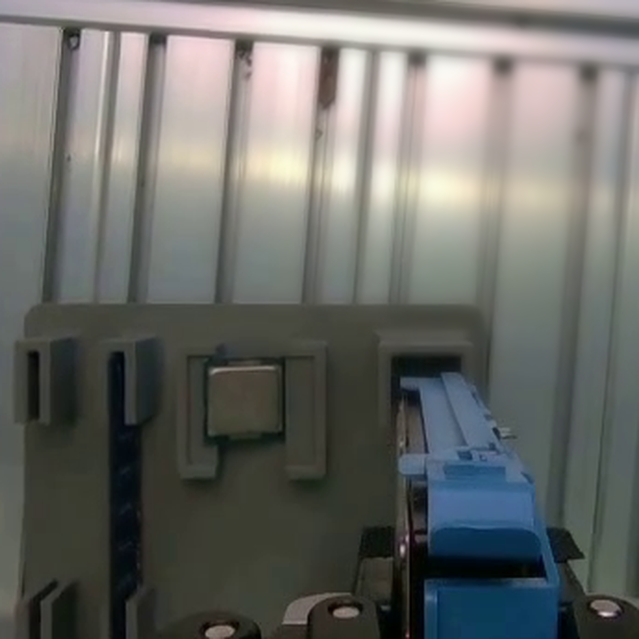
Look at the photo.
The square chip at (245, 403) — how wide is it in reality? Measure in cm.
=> 3.2 cm
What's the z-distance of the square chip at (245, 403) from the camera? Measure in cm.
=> 32.0 cm
